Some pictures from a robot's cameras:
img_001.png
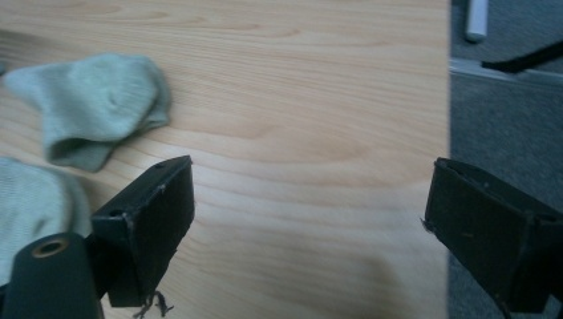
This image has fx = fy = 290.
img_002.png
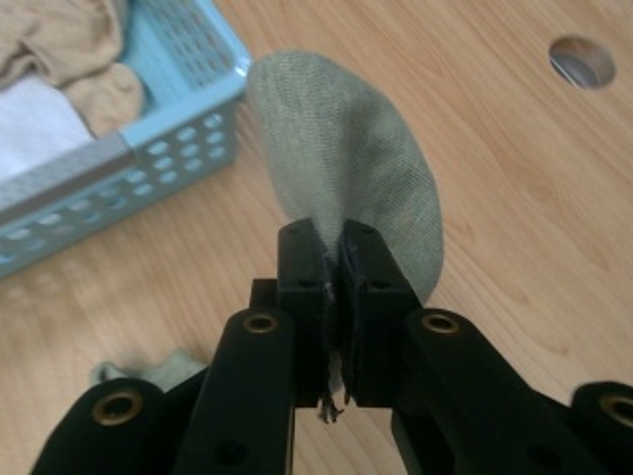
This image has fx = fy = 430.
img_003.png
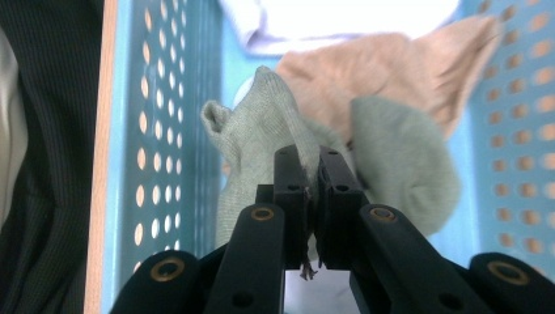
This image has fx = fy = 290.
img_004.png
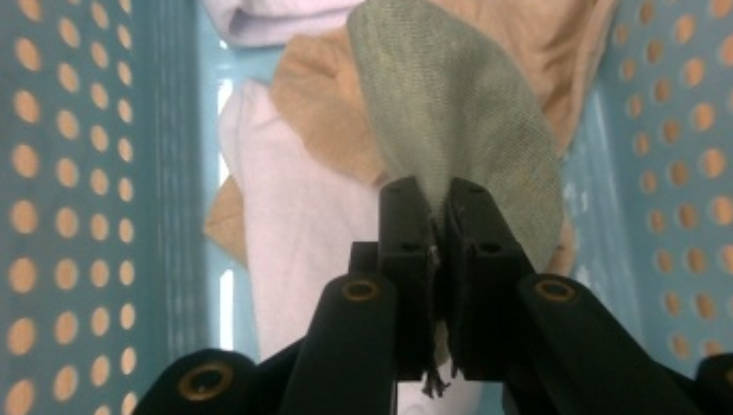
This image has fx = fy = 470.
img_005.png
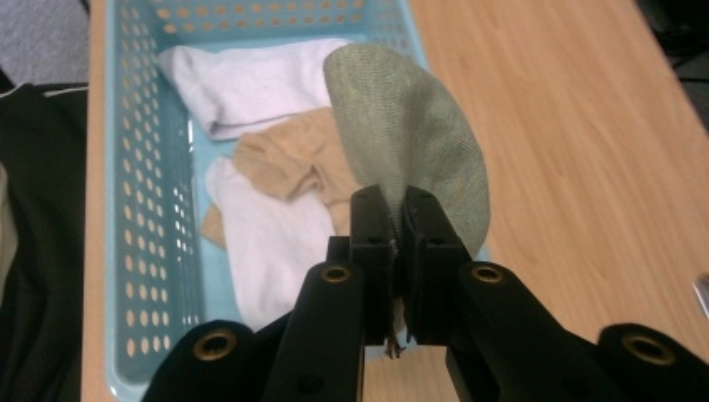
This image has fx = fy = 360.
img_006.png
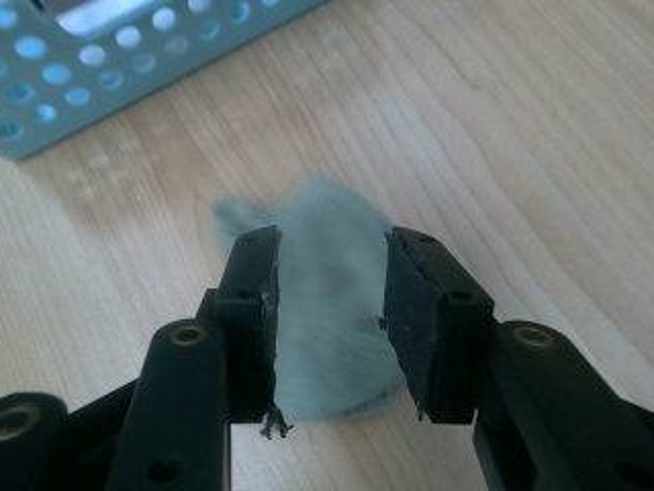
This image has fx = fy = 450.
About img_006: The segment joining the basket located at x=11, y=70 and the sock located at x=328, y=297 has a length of 5.4 inches.
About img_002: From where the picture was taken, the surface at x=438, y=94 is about 11.9 inches away.
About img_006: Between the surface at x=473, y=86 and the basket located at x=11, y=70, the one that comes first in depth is the basket located at x=11, y=70.
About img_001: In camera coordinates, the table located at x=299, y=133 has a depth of 6.4 inches.
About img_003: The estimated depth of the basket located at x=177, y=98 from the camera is 6.2 inches.
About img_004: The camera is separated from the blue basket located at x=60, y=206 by 5.4 inches.
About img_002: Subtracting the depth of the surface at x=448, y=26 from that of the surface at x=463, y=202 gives -2.1 inches.
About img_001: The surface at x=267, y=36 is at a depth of 8.7 inches.
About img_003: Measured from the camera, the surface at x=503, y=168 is 6.8 inches away.
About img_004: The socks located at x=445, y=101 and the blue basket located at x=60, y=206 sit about 4.5 inches from each other.
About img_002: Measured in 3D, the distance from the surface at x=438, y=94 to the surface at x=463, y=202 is 3.2 inches.
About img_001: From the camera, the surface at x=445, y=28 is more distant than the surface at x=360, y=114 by 1.9 inches.
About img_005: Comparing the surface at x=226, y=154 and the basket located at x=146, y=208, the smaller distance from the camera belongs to the basket located at x=146, y=208.
